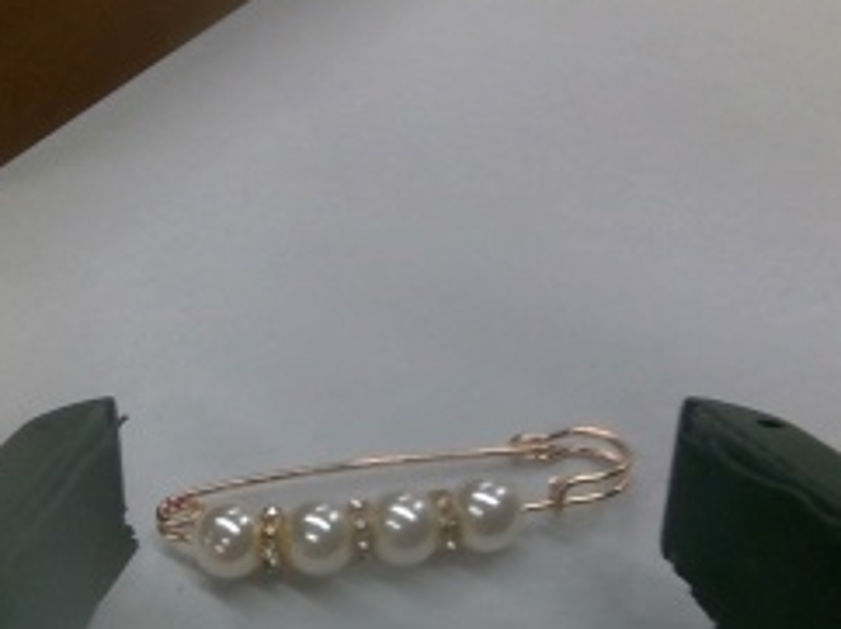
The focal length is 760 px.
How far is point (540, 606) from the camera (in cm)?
11.2
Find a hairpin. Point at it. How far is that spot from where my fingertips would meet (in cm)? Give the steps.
Where the fingertips would meet: at (385, 436), depth: about 11.2 cm
Hairpin: at (411, 523), depth: about 11.8 cm
Forward = object depth - fingertip depth = 11.8 - 11.2 = 0.6 cm
Right of the fingertips: about 0.5 cm
Down from the fingertips: about 1.4 cm
Distance = sqrt(forward^2 + right^2 + down^2) = sqrt(0.6^2 + 0.5^2 + 1.4^2) = 1.6 cm
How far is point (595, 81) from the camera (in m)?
0.188
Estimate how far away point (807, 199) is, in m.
0.160
